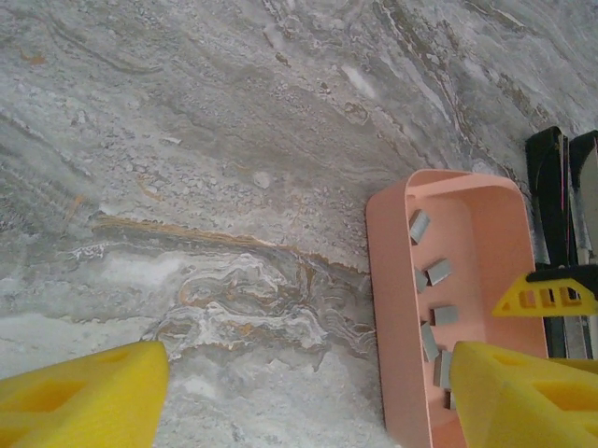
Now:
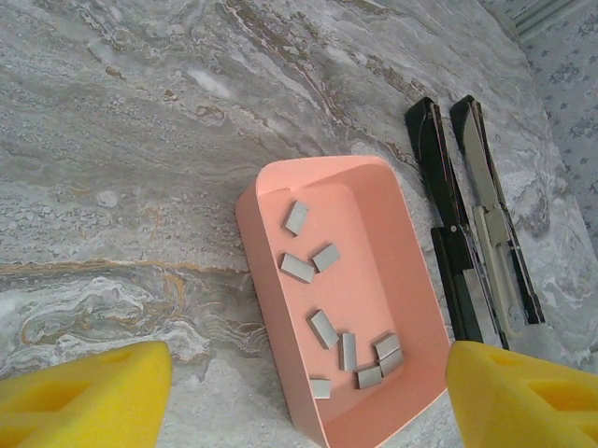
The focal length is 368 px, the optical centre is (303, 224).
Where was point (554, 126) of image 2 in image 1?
out of view
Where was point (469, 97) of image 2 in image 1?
[596, 132]
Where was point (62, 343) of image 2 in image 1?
[210, 308]
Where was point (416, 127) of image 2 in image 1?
[538, 156]
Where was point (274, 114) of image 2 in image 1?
[410, 121]
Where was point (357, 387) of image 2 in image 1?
[447, 407]
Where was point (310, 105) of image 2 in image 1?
[442, 117]
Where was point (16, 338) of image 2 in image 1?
[176, 296]
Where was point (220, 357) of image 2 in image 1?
[333, 352]
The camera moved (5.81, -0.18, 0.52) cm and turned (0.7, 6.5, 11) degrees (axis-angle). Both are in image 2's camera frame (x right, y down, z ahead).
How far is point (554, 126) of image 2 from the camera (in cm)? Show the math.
Same point in image 1: out of view, so can't triangulate
Estimated depth: about 72.9 cm
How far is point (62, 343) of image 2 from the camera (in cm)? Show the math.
Same point in image 1: (210, 308)
Lens distortion: small
Corrected for the turn = (210, 308) rotated by (-0.7, -6.5, -11) degrees = (183, 337)
Shift in x = 183 - 62 = 121 px
Pixels from centre = 183 - 303 = -120 px
Depth = (focal length * move right - pixels from centre * move ahead) / shift = (368 * 5.81 - (-120) * 0.52) / 121 = (2138.08 - (-62.4)) / 121 = 2200.48 / 121 = 18.2 cm
